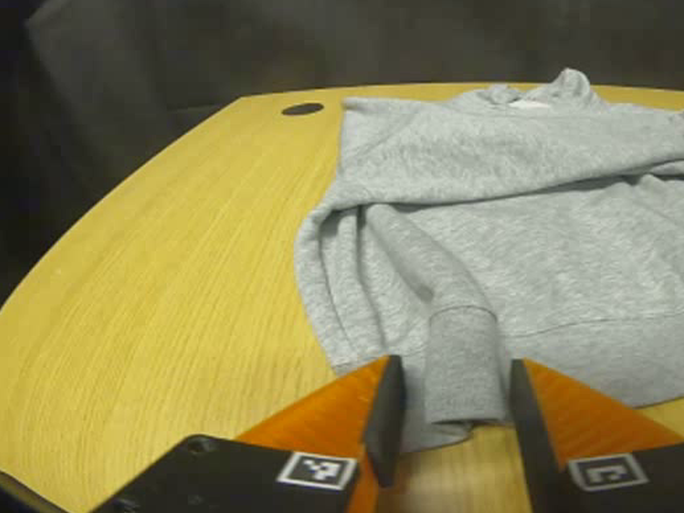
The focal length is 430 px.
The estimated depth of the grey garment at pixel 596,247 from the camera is nineteen centimetres.
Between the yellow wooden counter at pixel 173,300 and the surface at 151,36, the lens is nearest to the yellow wooden counter at pixel 173,300.
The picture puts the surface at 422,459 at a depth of thirteen centimetres.
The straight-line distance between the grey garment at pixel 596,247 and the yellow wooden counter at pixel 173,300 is twenty-four centimetres.
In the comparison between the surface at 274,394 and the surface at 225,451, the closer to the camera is the surface at 225,451.
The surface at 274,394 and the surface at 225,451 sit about eight centimetres from each other.
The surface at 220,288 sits twenty-three centimetres from the camera.
